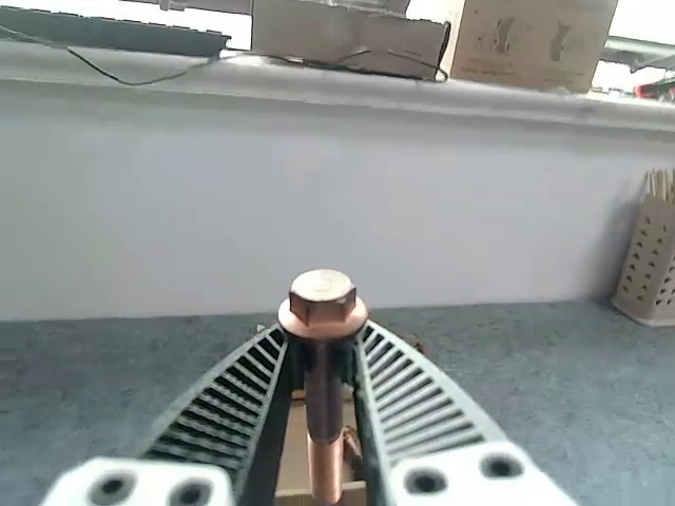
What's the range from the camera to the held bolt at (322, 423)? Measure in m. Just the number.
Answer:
0.135
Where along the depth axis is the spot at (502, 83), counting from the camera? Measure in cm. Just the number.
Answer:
54.1
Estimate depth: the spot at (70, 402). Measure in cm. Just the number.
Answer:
39.6
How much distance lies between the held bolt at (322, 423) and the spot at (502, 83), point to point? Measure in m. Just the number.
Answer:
0.509
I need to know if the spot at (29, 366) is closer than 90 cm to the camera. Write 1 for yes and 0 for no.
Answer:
1
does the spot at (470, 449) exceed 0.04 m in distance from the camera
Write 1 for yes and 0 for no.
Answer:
1
